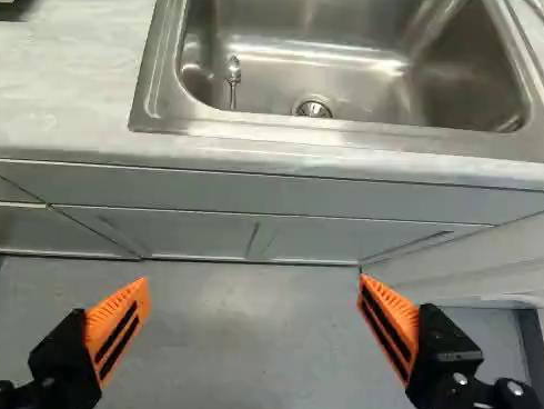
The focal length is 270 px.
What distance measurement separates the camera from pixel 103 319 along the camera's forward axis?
12.5cm

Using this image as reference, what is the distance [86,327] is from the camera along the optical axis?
0.379ft

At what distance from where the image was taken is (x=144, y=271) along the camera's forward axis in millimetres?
1006

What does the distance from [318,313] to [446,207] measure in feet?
2.411

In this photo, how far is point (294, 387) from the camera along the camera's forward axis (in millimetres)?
953

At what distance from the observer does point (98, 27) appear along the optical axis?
372 millimetres

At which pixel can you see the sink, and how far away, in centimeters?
(154,87), 34.7 centimeters

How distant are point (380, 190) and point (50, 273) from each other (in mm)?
1171

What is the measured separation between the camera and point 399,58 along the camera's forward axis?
69.3 cm

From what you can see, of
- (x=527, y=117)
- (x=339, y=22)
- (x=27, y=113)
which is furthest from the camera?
(x=339, y=22)

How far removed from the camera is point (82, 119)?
31.7 cm

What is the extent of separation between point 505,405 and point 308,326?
1033mm

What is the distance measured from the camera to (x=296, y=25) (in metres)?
0.640

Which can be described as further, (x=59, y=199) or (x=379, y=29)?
(x=379, y=29)

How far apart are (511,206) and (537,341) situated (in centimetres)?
116.3

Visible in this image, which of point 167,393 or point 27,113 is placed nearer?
point 27,113

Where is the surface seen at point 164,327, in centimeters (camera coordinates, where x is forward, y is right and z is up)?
(94.8, -40.3, -46.4)

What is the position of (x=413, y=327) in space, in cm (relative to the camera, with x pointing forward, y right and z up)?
(12.9, 6.8, -5.9)
